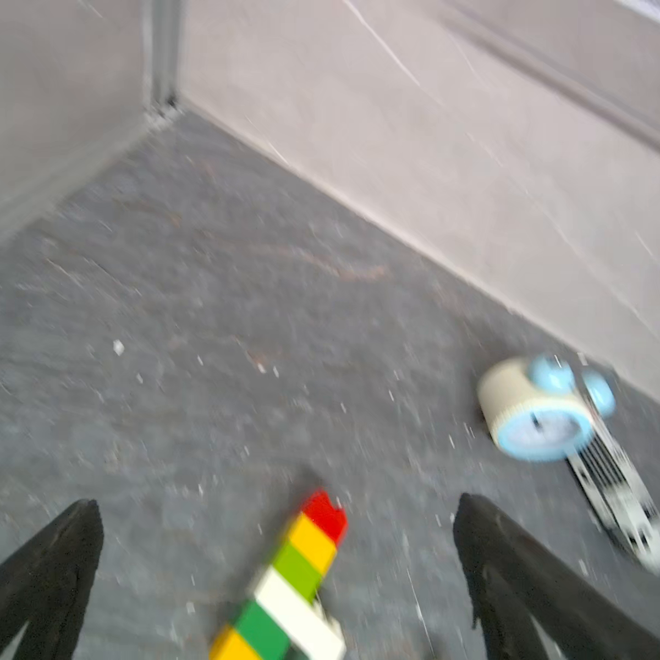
Relative to where the gripper currently aims, the striped lego column lies 2 mm to the right and 179 mm down.
Before approaching the yellow brick near (313, 544), the arm must first move 25 mm to the right and 166 mm down.
To be level with the striped lego column, the gripper must still advance 66 mm.
